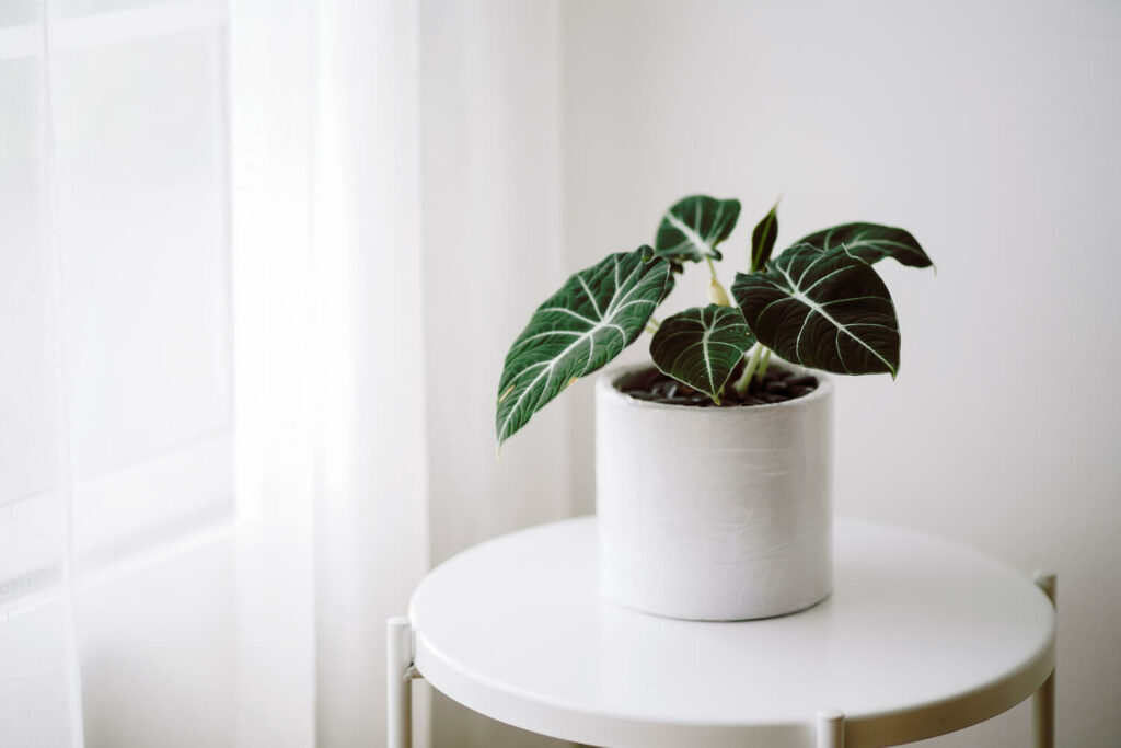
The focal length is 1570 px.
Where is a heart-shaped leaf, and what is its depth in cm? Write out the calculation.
Location: (578, 331)
Endpoints: (496, 418), (655, 257)
Apparent size = sqrt((655 - 496)^2 + (418 - 257)^2) = 226 px
Real size ≈ 13.1 cm
Depth = focal length * real size / apparent size = 1570 * 13.1 / 226 = 91.0 cm
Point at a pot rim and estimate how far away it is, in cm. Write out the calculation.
Location: (714, 413)
Endpoints: (596, 388), (831, 394)
Apparent size = sqrt((831 - 596)^2 + (394 - 388)^2) = 235 px
Real size ≈ 14.9 cm
Depth = focal length * real size / apparent size = 1570 * 14.9 / 235 = 99.5 cm
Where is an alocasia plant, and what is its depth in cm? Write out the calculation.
Location: (720, 333)
Endpoints: (506, 357), (929, 263)
Apparent size = sqrt((929 - 506)^2 + (357 - 263)^2) = 433 px
Real size ≈ 24.7 cm
Depth = focal length * real size / apparent size = 1570 * 24.7 / 433 = 89.6 cm
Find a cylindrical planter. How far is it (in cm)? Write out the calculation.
Location: (714, 504)
Endpoints: (598, 479), (831, 530)
Apparent size = sqrt((831 - 598)^2 + (530 - 479)^2) = 239 px
Real size ≈ 14.4 cm
Depth = focal length * real size / apparent size = 1570 * 14.4 / 239 = 94.6 cm
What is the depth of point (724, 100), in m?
1.341
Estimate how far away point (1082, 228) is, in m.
1.181
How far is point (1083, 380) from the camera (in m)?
1.199
